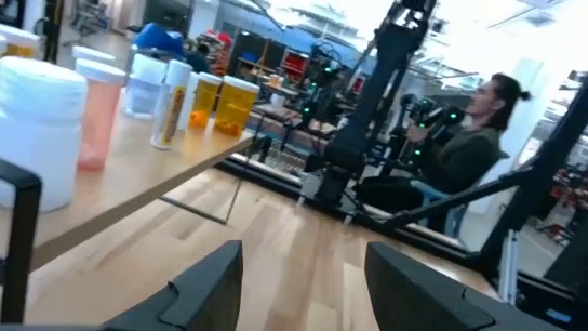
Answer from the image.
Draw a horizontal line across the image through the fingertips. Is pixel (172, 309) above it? No
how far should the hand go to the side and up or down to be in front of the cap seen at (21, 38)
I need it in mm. Left by 164 millimeters, then up by 74 millimeters
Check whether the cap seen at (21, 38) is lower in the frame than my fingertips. No
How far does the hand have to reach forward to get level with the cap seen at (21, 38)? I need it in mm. 129 millimeters
